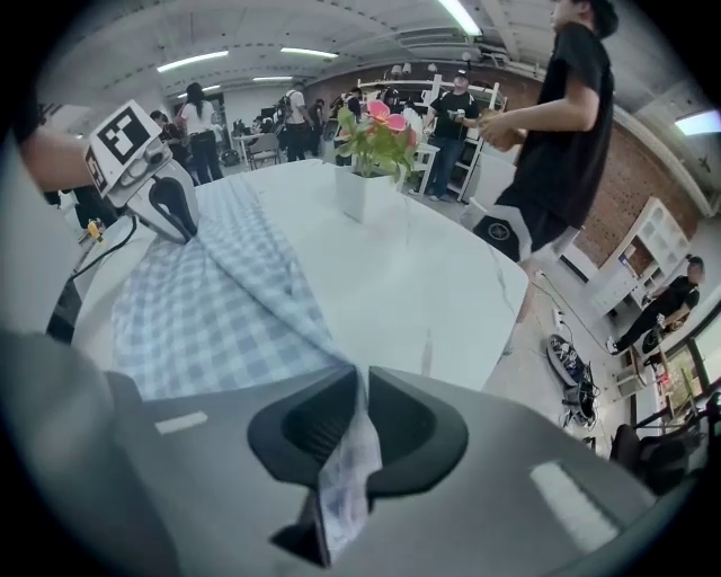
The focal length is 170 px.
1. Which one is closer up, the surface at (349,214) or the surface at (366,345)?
It looks like the surface at (366,345) is nearer.
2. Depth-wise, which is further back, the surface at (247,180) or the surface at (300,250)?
The surface at (247,180) is the more distant one.
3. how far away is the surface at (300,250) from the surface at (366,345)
The distance is about 0.133 meters.
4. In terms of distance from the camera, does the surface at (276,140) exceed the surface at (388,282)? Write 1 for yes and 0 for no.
1
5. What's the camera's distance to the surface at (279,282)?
Approximately 0.155 meters.
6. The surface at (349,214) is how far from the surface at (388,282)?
Roughly 0.135 meters in a straight line.
